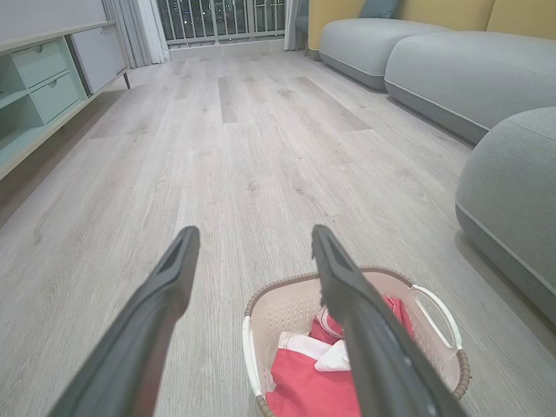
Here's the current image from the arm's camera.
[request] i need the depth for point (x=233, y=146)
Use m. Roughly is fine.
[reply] 1.34 m
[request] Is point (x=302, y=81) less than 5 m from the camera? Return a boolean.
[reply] True
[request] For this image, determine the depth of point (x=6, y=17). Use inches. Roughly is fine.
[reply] 53 in
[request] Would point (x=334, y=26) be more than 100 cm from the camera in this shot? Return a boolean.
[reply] True
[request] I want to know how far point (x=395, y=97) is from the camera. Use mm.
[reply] 1672 mm
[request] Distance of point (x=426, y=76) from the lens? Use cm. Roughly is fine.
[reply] 138 cm
